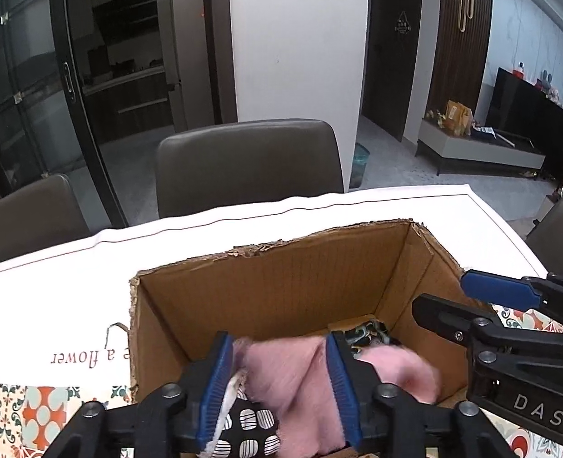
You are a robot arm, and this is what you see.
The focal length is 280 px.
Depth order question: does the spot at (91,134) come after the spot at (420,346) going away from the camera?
Yes.

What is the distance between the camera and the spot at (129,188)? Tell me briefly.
Around 1.951 meters.

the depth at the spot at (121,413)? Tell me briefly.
Depth: 0.062 meters.

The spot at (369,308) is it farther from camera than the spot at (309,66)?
No.

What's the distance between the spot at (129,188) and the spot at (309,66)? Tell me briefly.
Around 1.610 meters.

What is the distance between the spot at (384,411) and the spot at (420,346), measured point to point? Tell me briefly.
Somewhere around 0.200 meters.

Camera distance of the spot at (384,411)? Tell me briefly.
The spot at (384,411) sits about 0.065 meters away.

